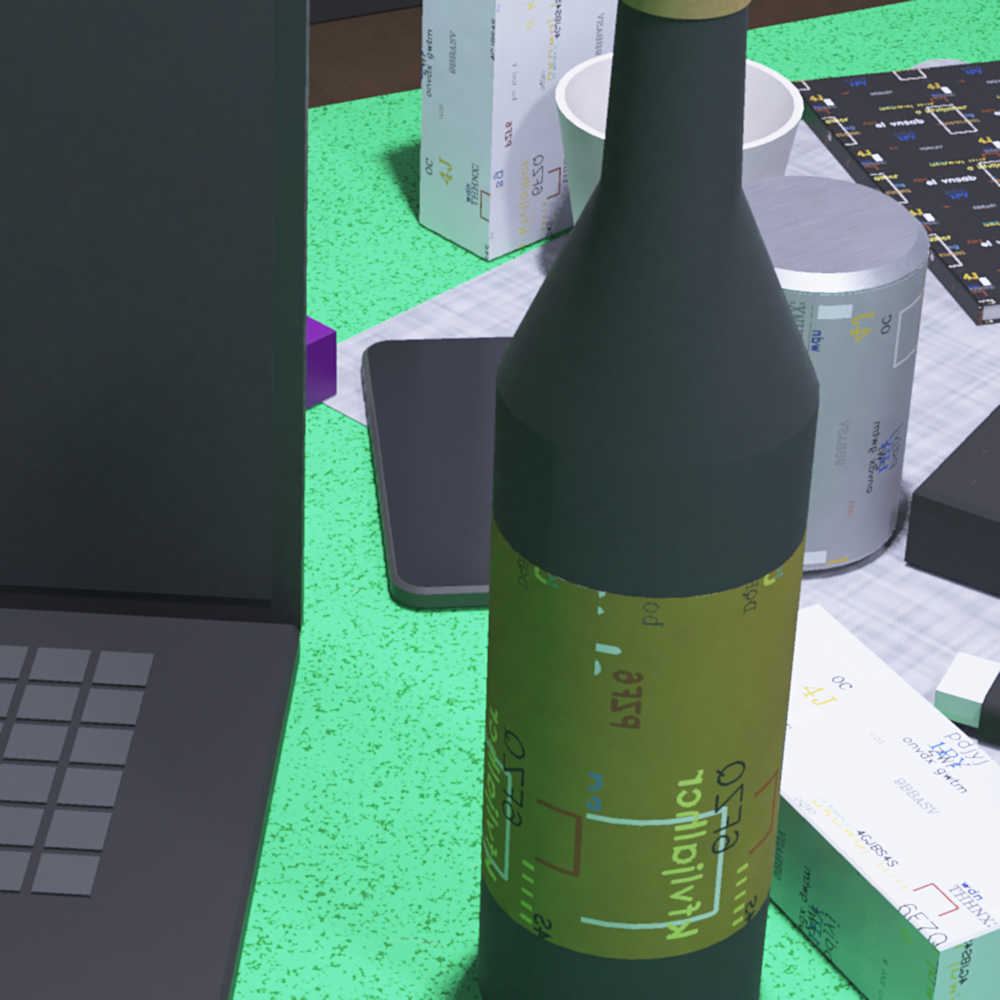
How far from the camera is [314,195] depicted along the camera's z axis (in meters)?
1.18

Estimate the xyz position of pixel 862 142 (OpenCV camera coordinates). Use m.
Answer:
(0.147, -0.145, 1.211)

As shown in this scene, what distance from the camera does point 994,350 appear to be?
1.09 m

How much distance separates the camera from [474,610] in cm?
94.3

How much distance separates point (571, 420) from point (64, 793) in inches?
9.41

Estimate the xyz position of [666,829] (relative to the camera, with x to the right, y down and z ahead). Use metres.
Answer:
(0.040, 0.080, 0.725)

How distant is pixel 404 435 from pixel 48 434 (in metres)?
0.16

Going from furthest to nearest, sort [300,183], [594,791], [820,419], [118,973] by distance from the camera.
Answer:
[820,419], [300,183], [118,973], [594,791]

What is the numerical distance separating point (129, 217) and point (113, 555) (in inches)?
4.30

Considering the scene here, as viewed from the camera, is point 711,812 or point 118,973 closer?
point 711,812

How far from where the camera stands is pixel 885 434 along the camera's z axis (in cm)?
94.3

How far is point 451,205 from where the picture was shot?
114.0 centimetres

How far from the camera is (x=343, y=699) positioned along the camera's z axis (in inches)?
35.48

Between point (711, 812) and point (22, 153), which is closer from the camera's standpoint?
point (711, 812)

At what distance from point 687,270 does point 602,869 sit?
0.16m

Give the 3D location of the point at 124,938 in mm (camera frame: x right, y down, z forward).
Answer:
(-100, 116, 790)

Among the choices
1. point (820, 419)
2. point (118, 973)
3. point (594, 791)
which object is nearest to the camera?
point (594, 791)

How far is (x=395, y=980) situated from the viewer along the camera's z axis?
0.80 meters

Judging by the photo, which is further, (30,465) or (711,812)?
(30,465)

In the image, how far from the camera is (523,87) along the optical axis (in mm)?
1107

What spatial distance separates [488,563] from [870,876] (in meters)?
0.21

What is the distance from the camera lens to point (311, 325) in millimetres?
1036

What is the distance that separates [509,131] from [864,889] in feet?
1.37
